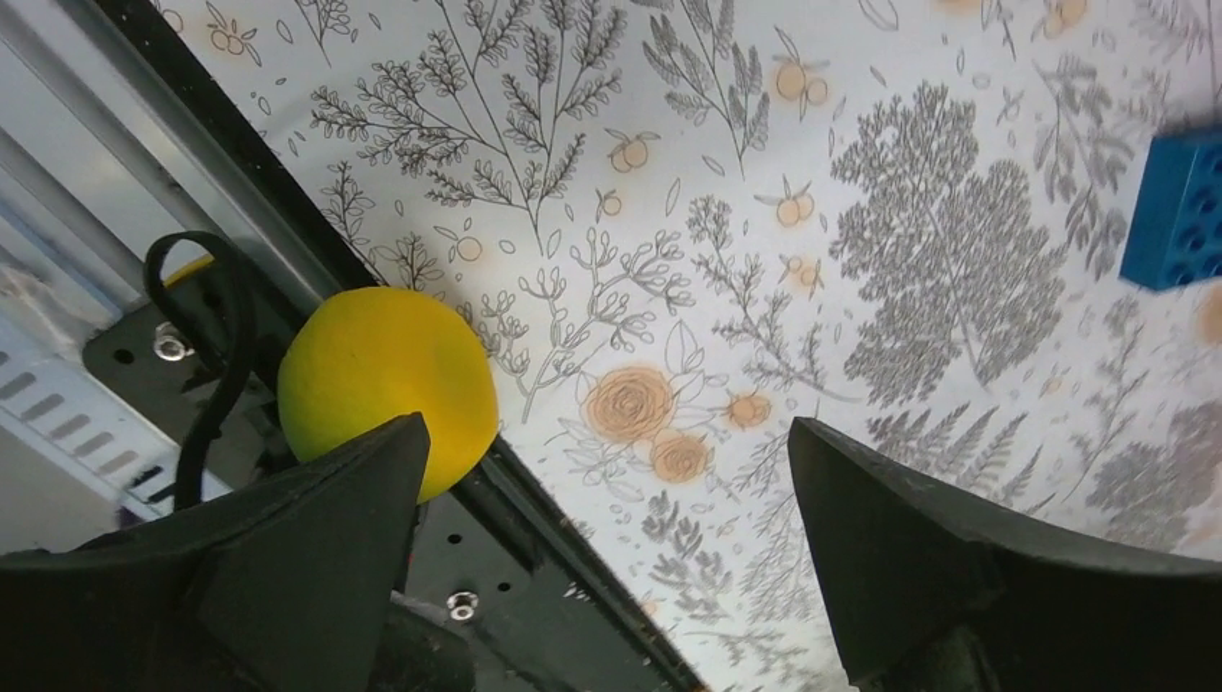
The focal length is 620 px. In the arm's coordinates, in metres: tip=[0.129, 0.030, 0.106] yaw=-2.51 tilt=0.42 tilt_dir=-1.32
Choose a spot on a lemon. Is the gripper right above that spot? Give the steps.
Lemon: at (384, 359)
Going straight down, the gripper lands at: (564, 276)
Error right in the image: about -0.059 m
Error up in the image: about 0.000 m
Image right, in the arm's axes = (cos(yaw), sin(yaw)) = (cos(-2.51), sin(-2.51)) = (-0.807, -0.590)
Image up, in the arm's axes = (-sin(yaw), cos(yaw)) = (0.590, -0.807)
Move = error right * image right + error up * image up = -0.059 * (-0.807, -0.590) + 0.000 * (0.590, -0.807) = (0.048, 0.035) m
New position = tip + move = (0.129, 0.030) + (0.048, 0.035) = (0.177, 0.065) m
Distance to move = sqrt(0.048^2 + 0.035^2) = 0.059 m
Lined up (within 0.02 m)? 0.059 >= 0.02, so no
